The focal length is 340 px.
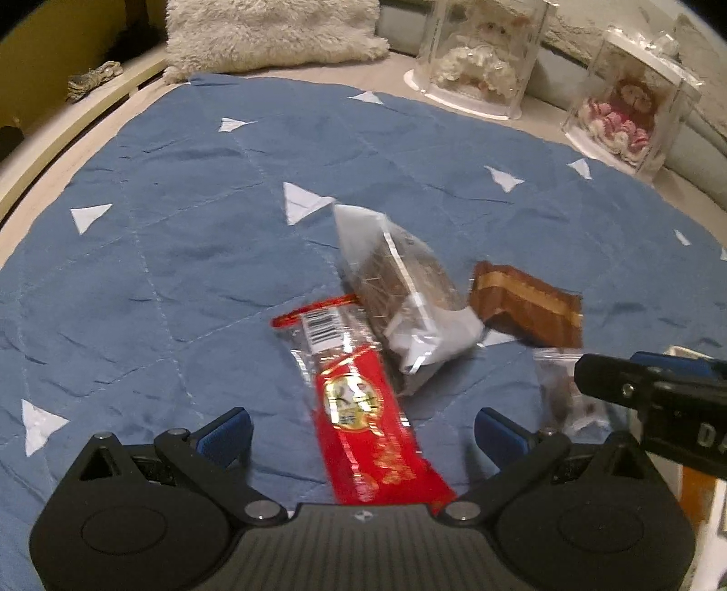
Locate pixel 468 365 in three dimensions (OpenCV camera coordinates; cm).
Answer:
(6.3, 2.0, 19.7)

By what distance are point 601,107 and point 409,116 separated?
1.182ft

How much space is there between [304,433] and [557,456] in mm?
117

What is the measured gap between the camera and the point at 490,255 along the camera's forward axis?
23.2cm

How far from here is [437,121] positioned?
315mm

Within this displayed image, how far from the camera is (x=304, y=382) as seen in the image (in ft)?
0.559

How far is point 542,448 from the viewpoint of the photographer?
80mm

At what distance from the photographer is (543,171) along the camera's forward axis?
294 millimetres

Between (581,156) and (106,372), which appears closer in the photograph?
(106,372)

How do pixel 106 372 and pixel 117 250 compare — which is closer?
pixel 106 372

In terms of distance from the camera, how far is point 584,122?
0.381m

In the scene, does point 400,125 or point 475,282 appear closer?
point 475,282

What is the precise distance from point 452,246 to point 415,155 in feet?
0.360

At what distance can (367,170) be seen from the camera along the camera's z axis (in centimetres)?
25.6

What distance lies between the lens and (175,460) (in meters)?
0.073

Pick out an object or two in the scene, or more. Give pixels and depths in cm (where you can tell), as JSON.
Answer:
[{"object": "clear-wrapped brown bar", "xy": [400, 291]}, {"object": "brown packet", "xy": [527, 305], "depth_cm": 20.5}, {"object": "red packet", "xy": [364, 409], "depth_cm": 14.5}, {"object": "blue quilted cloth", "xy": [182, 250], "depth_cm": 19.2}]

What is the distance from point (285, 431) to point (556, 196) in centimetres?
31.3

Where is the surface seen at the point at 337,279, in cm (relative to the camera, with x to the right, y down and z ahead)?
(-1.6, -3.2, 20.4)
